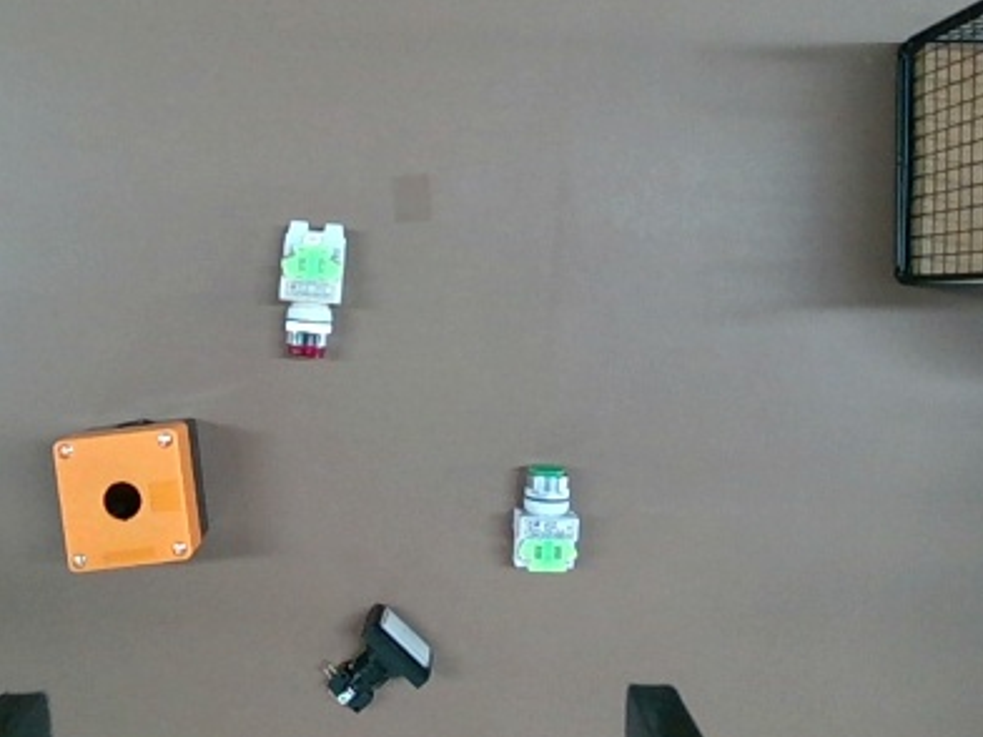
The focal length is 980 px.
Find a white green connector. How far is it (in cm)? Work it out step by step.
Location: (545, 527)
Edge pixels: (545, 465), (545, 572)
Size in pixels = 572 − 465 = 107 px
True size ≈ 6.7 cm
Depth = focal length × true size / size in pixels = 980 × 6.7 / 107 = 61.4 cm
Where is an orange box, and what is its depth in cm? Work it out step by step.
Location: (129, 477)
Edge pixels: (62, 504), (201, 486)
Size in pixels = √((201 − 62)² + (504 − 486)²) = 140 px
True size ≈ 7.9 cm
Depth = focal length × true size / size in pixels = 980 × 7.9 / 140 = 55.3 cm
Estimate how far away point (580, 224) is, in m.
0.622
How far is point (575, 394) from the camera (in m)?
0.625
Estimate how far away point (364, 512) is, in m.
0.622
